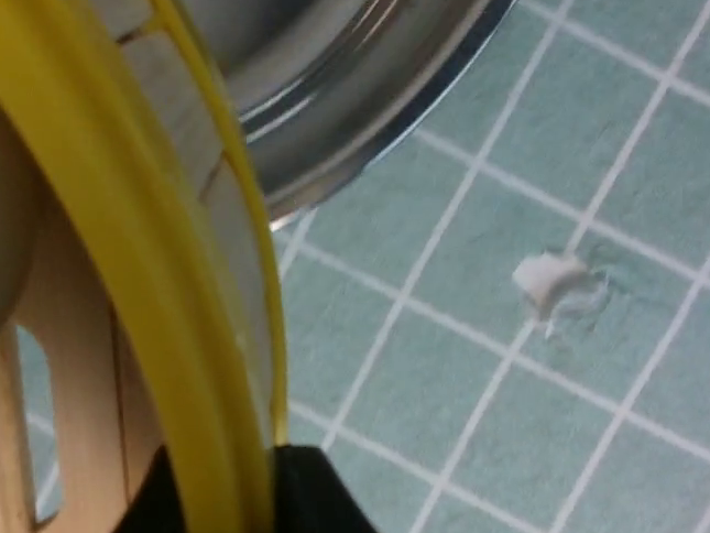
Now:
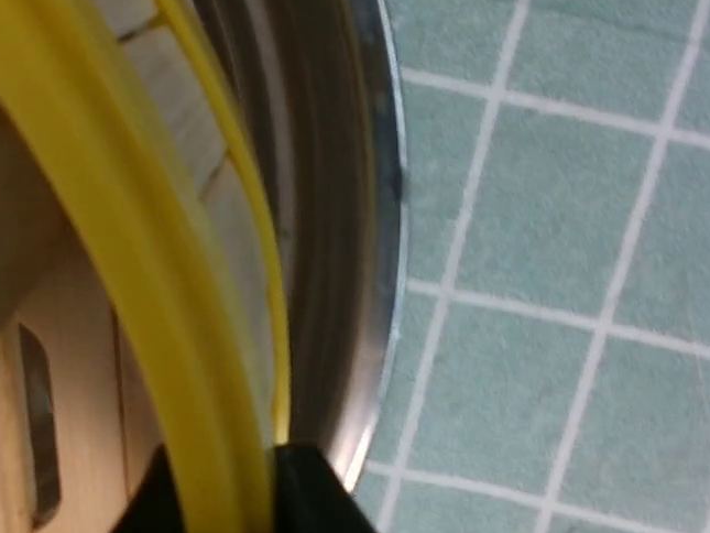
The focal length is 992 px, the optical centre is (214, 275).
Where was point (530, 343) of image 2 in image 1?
[607, 80]
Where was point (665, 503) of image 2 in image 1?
[678, 237]
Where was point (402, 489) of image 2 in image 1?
[475, 181]
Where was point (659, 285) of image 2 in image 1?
out of view
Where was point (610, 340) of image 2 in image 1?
[669, 91]
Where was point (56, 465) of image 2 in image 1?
moved
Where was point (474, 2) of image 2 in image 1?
out of view
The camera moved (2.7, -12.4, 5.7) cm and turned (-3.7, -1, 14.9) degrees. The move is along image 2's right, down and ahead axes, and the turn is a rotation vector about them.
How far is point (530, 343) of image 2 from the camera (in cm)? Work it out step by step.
Match in image 1: (607, 80)
Lens distortion: small
Corrected for the turn = (607, 80) rotated by (3.7, 1, -14.9) degrees = (561, -88)
Disparity in y = -88 - 343 = -431 px
Pixels from centre = -88 - 275 = -363 px
Depth = (focal length * move down - pixels from centre * move ahead) / disparity = (992 * (-12.4) - (-363) * 5.7) / (-431) = (-12300.8 - (-2069.1)) / (-431) = -10231.7 / (-431) = 23.7 cm
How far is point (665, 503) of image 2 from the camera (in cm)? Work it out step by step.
Match in image 1: (678, 237)
Lens distortion: small
Corrected for the turn = (678, 237) rotated by (3.7, 1, -14.9) degrees = (669, 50)
Disparity in y = 50 - 503 = -453 px
Pixels from centre = 50 - 275 = -225 px
Depth = (focal length * move down - pixels from centre * move ahead) / disparity = (992 * (-12.4) - (-225) * 5.7) / (-453) = (-12300.8 - (-1282.5)) / (-453) = -11018.3 / (-453) = 24.3 cm
